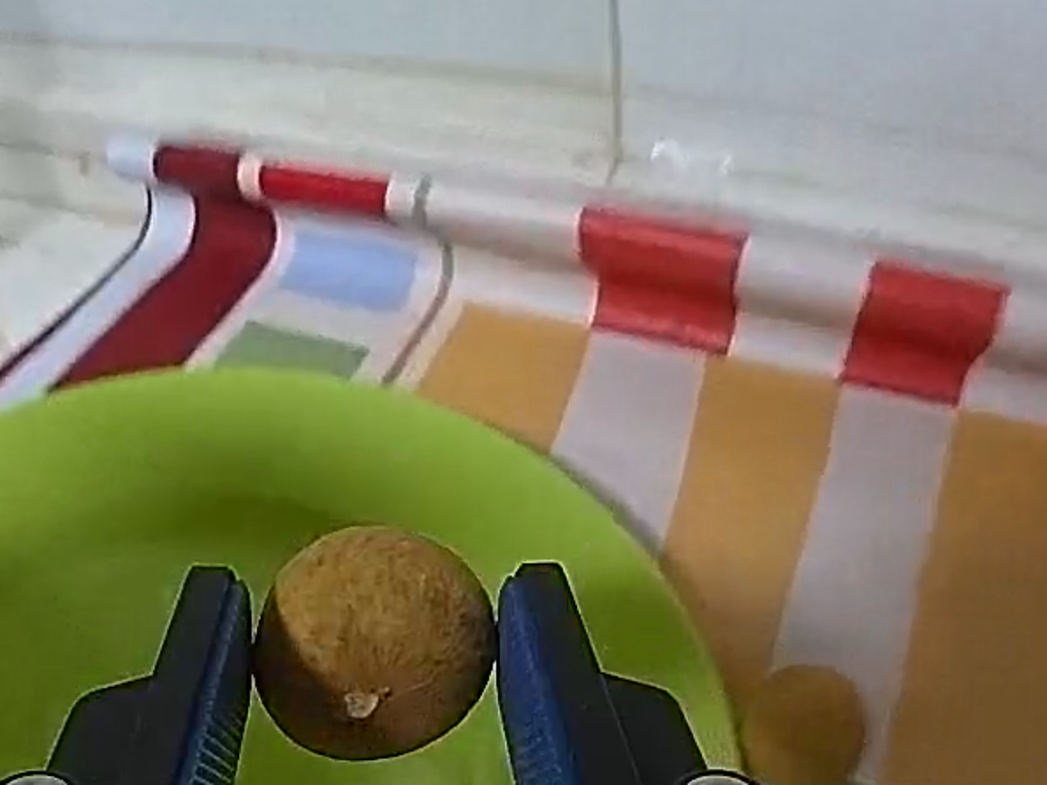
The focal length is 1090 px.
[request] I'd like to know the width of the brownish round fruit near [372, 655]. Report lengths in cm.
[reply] In reality, the brownish round fruit near [372, 655] is 2.5 cm wide.
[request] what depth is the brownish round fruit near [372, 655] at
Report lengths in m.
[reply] The distance between the lens and the brownish round fruit near [372, 655] is 0.109 m.
